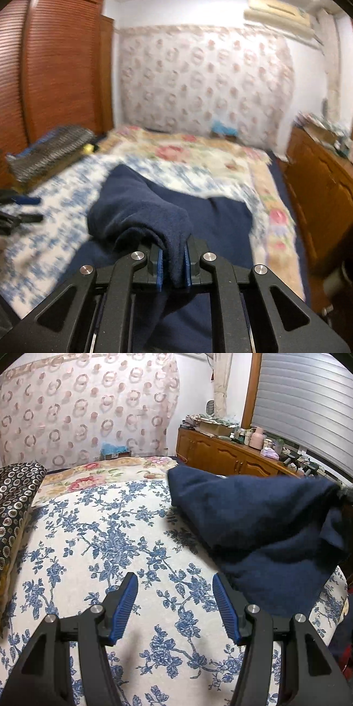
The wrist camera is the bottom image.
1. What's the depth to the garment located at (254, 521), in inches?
approximately 7.1 in
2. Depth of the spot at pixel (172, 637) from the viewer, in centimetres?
approximately 13.9 cm
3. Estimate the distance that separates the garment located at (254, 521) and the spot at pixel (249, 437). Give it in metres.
approximately 1.745 m
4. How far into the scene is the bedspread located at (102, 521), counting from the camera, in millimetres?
approximately 258 mm
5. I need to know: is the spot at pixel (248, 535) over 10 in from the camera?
no
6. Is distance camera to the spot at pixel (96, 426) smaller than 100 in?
yes
